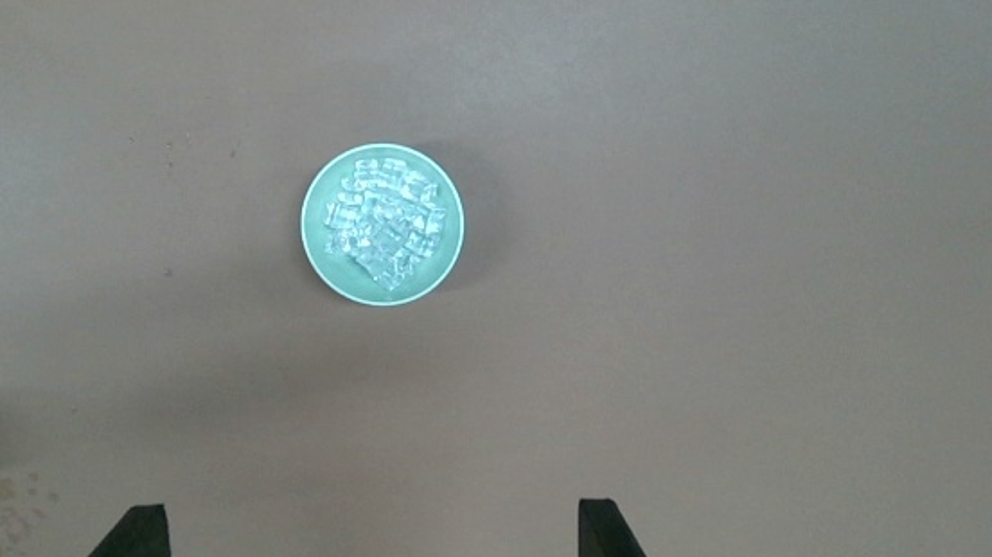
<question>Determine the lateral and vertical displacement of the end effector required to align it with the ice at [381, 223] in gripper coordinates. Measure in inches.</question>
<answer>0.7 inches left; 1.6 inches up</answer>
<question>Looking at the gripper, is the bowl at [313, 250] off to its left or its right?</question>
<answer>left</answer>
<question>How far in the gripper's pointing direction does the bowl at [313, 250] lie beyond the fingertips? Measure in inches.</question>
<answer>16.8 inches</answer>
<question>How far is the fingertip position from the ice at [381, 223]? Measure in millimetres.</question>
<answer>439 millimetres</answer>
